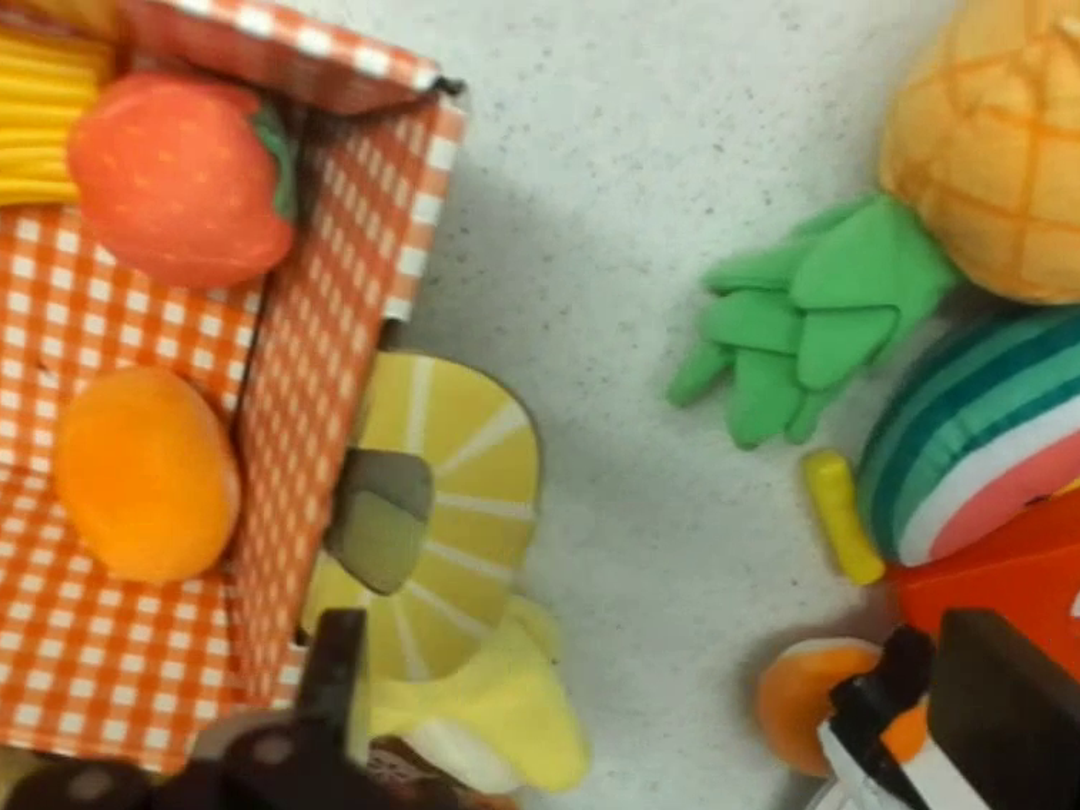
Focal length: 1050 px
<question>If a finger tracing straight across the picture must touch the black strip before the strawberry at <180, 177>, does it start from the right or left?</question>
<answer>right</answer>
<question>If you subtract the horizontal image position of the black strip from that of the orange fruit at <147, 478>, measured from the left edge, is the result positive?</question>
<answer>no</answer>
<question>Suppose the image is mirrored top-to-bottom; is the orange fruit at <147, 478> then positioned higher in it than the black strip?</question>
<answer>no</answer>
<question>Which side edge, left or right, could the orange ball reach with the shorter sideways trip?</question>
<answer>right</answer>
<question>If the image's left-right axis were kept as is, which side of the orange fruit at <147, 478> would the pale yellow banana toy be on: left or right?</question>
<answer>right</answer>
<question>If the orange ball and the strawberry at <180, 177> are sorted by x with reverse=False, which ends up last, the orange ball or the strawberry at <180, 177>?</question>
<answer>the orange ball</answer>
